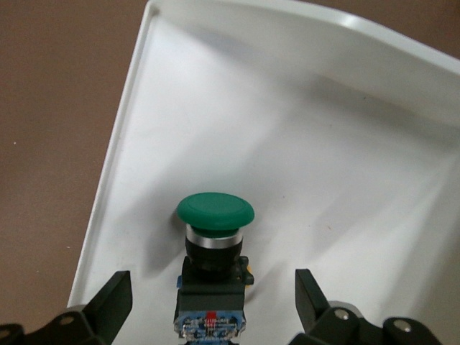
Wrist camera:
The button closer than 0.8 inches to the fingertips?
no

